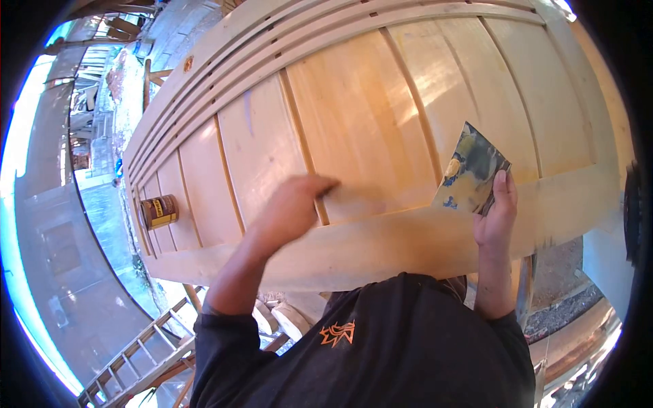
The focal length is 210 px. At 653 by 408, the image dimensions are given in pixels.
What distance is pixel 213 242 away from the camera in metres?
0.54

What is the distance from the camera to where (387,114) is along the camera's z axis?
30.3cm

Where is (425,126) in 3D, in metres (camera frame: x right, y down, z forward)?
(0.167, -0.138, 0.287)

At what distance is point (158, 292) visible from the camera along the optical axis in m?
3.71

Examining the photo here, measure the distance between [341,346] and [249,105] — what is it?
0.47m

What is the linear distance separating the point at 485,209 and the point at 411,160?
5.53 inches

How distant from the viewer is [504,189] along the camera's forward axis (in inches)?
7.68

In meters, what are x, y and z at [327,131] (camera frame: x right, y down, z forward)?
(0.011, -0.142, 0.351)

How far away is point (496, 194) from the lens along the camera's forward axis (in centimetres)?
20.2

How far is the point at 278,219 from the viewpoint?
9.46 inches

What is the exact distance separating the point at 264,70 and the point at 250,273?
1.312ft

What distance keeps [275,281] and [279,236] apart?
254mm

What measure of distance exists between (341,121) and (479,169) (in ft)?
0.77

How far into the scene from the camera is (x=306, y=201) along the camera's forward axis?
0.26 meters

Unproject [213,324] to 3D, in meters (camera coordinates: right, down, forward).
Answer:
(-0.151, 0.157, 0.235)

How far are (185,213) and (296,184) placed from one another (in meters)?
0.53

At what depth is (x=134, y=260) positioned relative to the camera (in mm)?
3584

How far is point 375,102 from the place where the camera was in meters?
0.31
